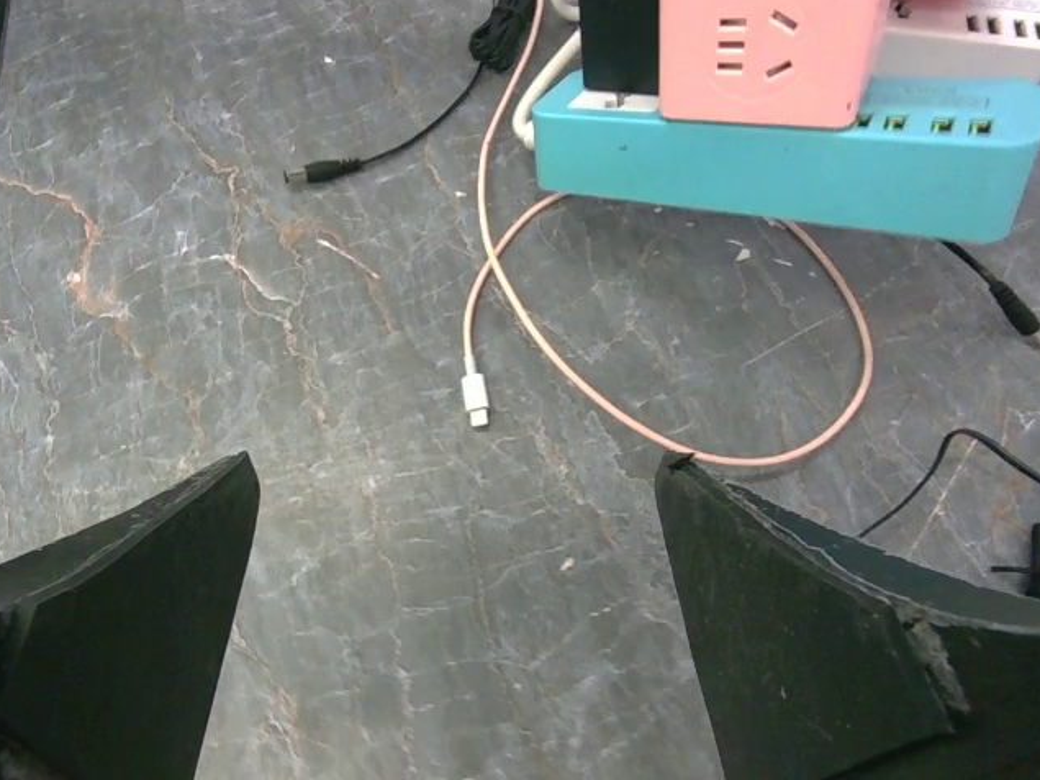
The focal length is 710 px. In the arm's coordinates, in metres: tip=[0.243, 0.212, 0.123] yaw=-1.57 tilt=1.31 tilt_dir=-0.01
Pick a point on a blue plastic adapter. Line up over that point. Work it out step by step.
Blue plastic adapter: pixel (917, 174)
Where the gripper would land: (447, 565)
Error right in the picture ~ 0.137 m
Error up in the picture ~ 0.098 m
Picture right, in the arm's axes = (cos(yaw), sin(yaw)) = (cos(-1.57), sin(-1.57)) = (0.001, -1.000)
Picture up, in the arm's axes = (-sin(yaw), cos(yaw)) = (1.000, 0.001)
Move = error right * picture right + error up * picture up = 0.137 * (0.001, -1.000) + 0.098 * (1.000, 0.001) = (0.098, -0.137) m
Target = tip + move = (0.243, 0.212) + (0.098, -0.137) = (0.341, 0.075) m
Length of the move = sqrt(0.098**2 + (-0.137)**2) = 0.168 m
Lined up to begin with (within 0.02 m)? 0.168 >= 0.02, so no
